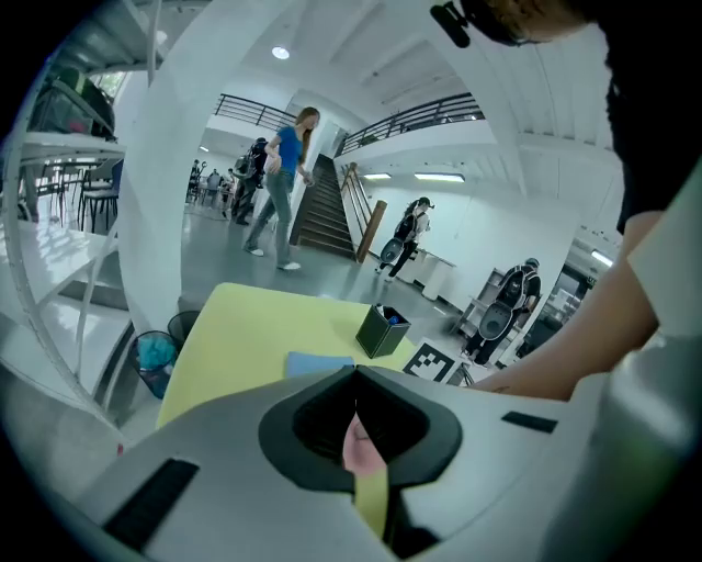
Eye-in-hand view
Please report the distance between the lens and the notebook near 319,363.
I'd estimate 32.4 cm.
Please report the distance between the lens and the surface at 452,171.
I'd estimate 272.8 cm.
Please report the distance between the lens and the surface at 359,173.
I'd estimate 468.1 cm.
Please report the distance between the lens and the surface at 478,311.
I'd estimate 241.4 cm.
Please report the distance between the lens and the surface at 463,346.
I'd estimate 221.4 cm.
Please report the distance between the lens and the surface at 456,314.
I'd estimate 267.1 cm.
